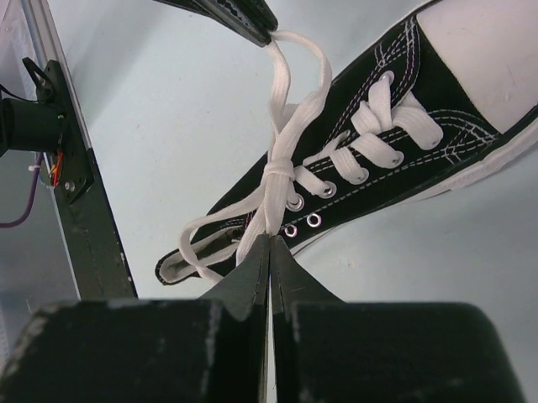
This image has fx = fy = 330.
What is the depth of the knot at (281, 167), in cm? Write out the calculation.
Actual size ≈ 1.3 cm
Edges: (265, 166), (293, 169)
Apparent size = √((293 - 265)² + (169 - 166)²) = 28 px
Depth = focal length · actual size / apparent size = 330 · 1.3 / 28 = 15.3 cm
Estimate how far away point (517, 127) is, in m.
0.132
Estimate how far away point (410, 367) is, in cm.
3.0
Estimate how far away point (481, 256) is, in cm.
17.0
